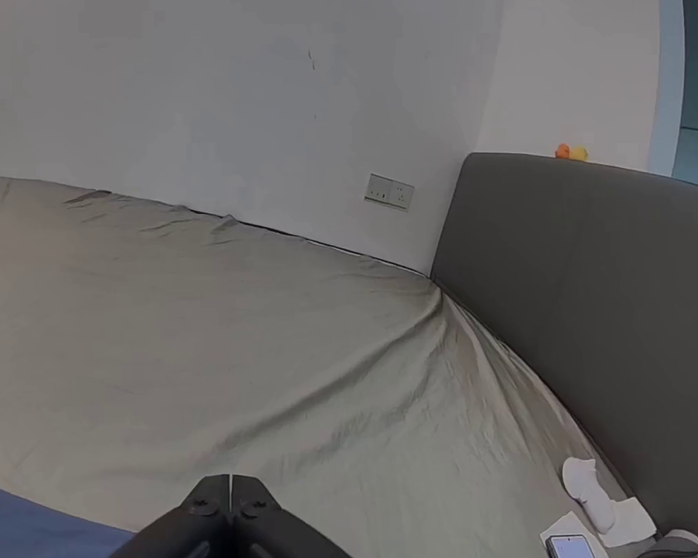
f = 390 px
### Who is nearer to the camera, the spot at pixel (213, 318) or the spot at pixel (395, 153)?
the spot at pixel (213, 318)

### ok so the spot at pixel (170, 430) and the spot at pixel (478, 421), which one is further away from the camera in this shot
the spot at pixel (478, 421)

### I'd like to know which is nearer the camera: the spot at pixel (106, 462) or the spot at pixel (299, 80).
the spot at pixel (106, 462)

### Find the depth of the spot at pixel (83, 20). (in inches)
41.0 inches

